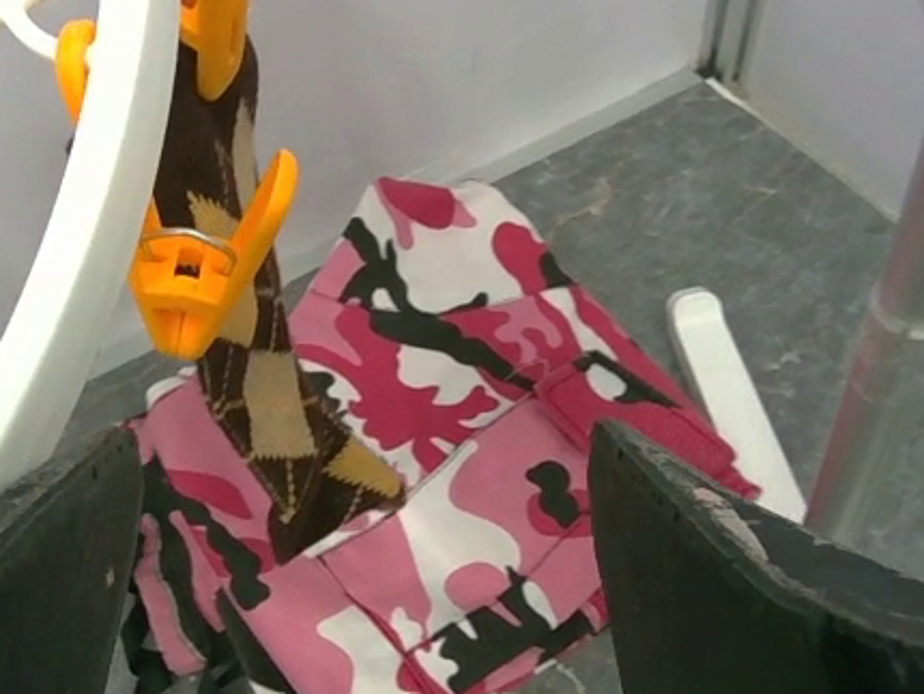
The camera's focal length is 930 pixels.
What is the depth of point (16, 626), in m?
0.096
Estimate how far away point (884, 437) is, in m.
0.316
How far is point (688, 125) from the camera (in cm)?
68.0
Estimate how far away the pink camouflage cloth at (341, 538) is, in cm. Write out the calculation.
True size ≈ 31.0 cm
Edges: (193, 673), (599, 306)
Apparent size = √((599 - 193)² + (673 - 306)²) = 547 px
Distance from the camera = focal length · true size / apparent size = 930 · 31.0 / 547 = 52.7 cm
